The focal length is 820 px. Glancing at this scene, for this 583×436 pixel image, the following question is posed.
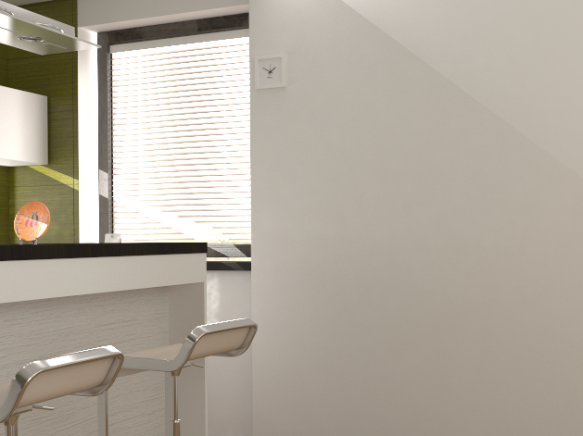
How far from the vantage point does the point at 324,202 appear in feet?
14.3

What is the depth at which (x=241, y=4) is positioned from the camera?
4.70m

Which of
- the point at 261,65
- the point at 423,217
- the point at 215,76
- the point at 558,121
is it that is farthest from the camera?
the point at 215,76

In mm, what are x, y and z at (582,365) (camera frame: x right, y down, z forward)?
(1357, 687, 3821)

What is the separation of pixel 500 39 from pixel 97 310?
90.3 inches

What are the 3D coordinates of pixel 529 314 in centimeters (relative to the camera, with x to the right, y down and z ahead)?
(114, 46, 392)

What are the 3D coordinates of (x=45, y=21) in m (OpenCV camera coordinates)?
(-1.02, -0.81, 3.42)

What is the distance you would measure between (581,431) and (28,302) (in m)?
2.55

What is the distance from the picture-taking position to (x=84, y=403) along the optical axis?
348 centimetres

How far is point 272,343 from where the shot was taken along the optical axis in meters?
4.46

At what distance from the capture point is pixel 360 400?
4.25 m

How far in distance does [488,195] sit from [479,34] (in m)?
0.79

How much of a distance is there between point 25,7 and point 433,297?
323 centimetres

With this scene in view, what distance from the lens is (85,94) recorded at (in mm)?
5218

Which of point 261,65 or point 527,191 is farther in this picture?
point 261,65

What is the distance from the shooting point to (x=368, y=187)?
14.0ft

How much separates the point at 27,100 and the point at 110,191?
0.75m

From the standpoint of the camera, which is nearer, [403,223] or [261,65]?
[403,223]

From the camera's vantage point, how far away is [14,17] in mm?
3099

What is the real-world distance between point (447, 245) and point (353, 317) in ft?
2.04

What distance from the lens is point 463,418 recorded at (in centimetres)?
404

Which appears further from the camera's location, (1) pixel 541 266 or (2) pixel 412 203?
(2) pixel 412 203

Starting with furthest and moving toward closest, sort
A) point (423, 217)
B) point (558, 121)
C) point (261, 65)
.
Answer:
point (261, 65)
point (423, 217)
point (558, 121)
